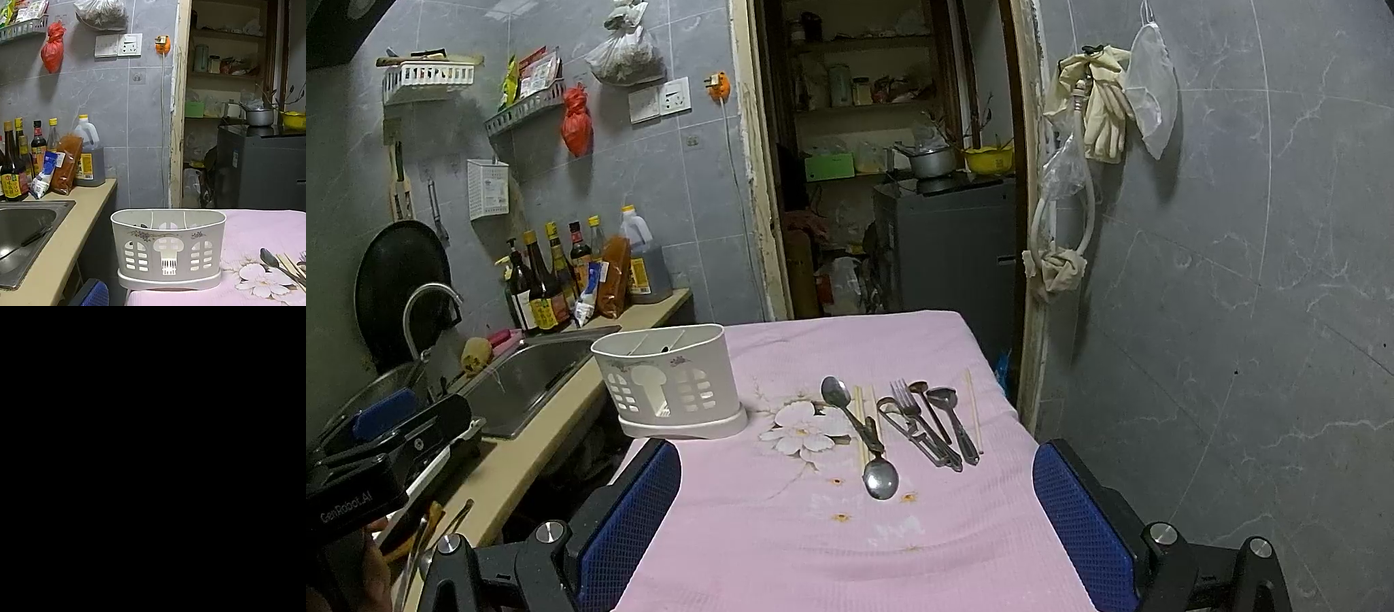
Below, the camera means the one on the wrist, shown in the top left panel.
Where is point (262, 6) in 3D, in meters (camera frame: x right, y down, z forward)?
(0.873, -1.379, 2.003)

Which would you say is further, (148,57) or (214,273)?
(148,57)

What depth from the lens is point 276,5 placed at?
75.02 inches

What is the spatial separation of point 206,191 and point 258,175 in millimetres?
717

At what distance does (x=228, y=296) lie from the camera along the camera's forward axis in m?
0.384

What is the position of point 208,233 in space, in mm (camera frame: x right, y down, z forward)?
(84, 123, 392)

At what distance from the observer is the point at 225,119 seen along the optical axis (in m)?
2.149

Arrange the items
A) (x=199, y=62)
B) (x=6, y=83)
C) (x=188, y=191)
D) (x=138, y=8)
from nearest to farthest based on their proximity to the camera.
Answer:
(x=138, y=8) < (x=6, y=83) < (x=188, y=191) < (x=199, y=62)

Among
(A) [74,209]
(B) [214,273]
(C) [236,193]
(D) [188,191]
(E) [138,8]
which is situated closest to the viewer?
(B) [214,273]

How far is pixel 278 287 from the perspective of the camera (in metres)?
0.386

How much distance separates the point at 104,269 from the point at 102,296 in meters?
1.127

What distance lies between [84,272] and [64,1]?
1153mm

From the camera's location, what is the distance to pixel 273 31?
195.7 centimetres

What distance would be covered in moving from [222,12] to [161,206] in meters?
1.892

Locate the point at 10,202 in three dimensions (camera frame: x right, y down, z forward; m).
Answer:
(-0.503, 0.141, 0.826)

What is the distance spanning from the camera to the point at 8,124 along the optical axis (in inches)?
31.50

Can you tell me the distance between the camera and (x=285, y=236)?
56.5 centimetres

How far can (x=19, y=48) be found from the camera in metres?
0.940

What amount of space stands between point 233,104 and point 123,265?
77.48 inches

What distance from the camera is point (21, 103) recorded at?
3.225ft

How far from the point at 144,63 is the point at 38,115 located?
0.455m

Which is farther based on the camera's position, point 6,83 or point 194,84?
point 194,84
